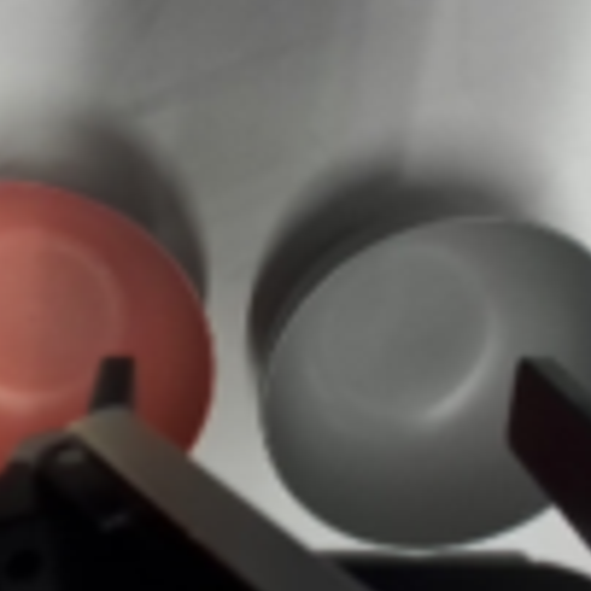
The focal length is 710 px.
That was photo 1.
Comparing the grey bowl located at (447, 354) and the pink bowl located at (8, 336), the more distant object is the grey bowl.
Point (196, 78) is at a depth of 13 in.
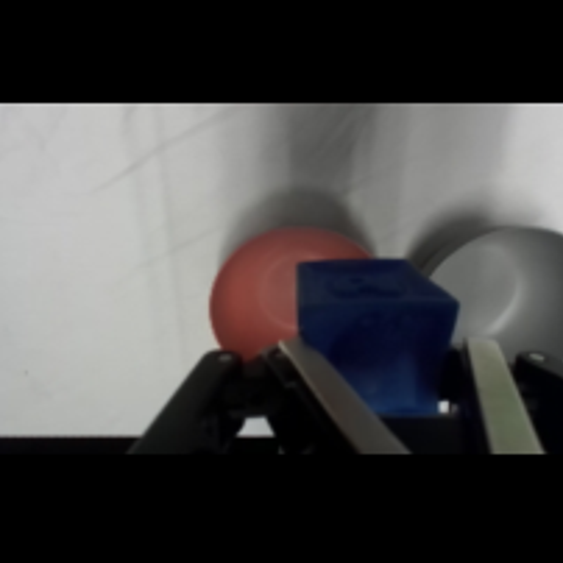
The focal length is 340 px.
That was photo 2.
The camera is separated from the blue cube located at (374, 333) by 5 in.
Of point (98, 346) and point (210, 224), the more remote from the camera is point (98, 346).
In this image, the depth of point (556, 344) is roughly 14 in.
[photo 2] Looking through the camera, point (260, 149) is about 13 in away.
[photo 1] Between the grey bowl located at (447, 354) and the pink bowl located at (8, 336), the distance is 9 in.
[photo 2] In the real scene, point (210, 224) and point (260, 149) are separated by 4 in, point to point.
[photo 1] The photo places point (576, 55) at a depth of 14 in.
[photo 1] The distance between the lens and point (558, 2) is 14 in.
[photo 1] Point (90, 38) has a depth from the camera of 12 in.
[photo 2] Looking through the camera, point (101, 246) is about 14 in away.
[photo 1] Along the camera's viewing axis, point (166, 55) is 12 in out.
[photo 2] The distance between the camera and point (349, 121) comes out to 13 in.
